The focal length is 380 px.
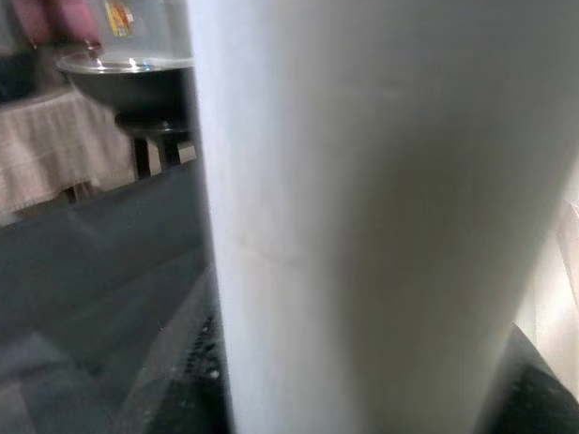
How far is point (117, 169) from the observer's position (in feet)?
2.973

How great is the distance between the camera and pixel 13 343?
24.1cm

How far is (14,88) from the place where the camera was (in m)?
0.770

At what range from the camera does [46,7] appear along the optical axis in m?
0.798

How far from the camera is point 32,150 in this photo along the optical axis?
30.44 inches

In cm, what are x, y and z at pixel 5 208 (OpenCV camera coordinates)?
(-57.4, -1.7, 76.9)

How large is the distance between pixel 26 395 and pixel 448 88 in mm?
259

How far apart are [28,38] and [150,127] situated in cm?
37.0

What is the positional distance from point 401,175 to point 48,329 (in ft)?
0.909

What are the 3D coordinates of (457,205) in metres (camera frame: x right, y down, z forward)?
(0.022, -0.001, 0.049)

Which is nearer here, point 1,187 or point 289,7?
point 289,7

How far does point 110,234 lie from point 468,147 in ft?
1.147

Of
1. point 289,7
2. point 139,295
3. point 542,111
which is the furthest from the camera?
point 139,295

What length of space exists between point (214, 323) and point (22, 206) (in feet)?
2.969

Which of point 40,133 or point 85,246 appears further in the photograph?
point 40,133

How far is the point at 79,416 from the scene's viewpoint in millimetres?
200

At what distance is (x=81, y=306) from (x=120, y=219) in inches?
4.56

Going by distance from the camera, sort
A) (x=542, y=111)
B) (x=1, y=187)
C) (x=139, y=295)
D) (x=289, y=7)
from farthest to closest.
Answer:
(x=1, y=187) → (x=139, y=295) → (x=542, y=111) → (x=289, y=7)

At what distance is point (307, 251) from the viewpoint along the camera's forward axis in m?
0.052

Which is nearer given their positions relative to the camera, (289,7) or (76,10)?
(289,7)

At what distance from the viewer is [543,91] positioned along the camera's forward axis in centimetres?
6.8

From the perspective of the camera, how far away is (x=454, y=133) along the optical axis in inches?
1.80

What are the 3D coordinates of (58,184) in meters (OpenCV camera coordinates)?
(-0.502, -0.072, 0.827)
